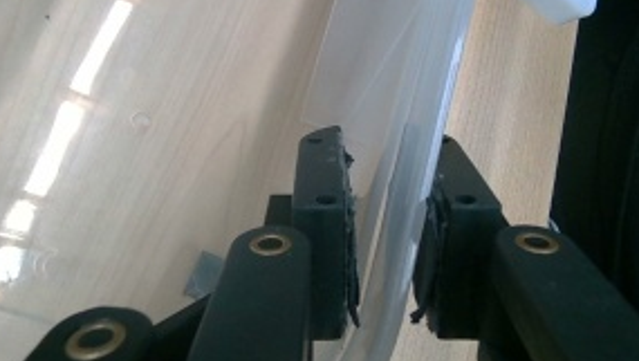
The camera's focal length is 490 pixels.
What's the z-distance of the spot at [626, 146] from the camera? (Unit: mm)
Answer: 228
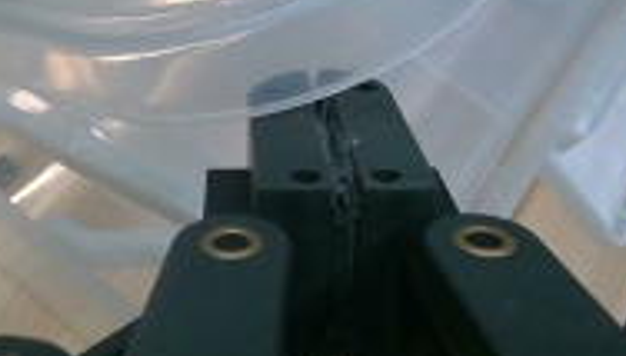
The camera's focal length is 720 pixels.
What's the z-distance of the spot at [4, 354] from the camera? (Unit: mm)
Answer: 62
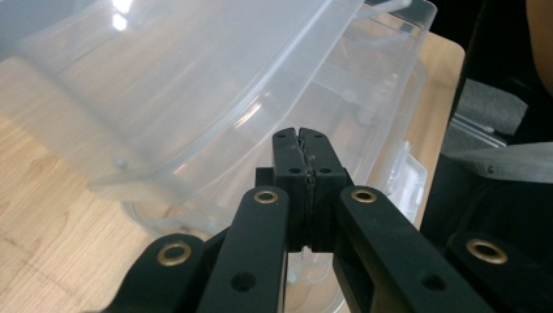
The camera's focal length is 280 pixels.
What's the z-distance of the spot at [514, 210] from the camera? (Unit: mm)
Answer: 330
